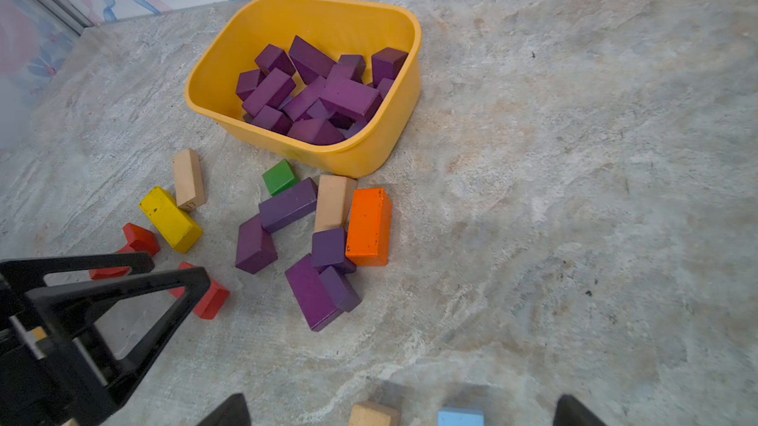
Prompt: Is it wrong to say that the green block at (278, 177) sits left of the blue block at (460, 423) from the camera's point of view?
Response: no

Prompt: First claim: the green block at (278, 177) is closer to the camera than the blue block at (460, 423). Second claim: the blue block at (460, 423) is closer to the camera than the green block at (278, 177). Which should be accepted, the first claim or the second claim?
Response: the second claim

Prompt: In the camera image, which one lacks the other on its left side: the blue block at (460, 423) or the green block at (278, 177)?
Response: the green block

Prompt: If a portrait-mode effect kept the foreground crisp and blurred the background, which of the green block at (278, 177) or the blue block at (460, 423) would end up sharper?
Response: the blue block

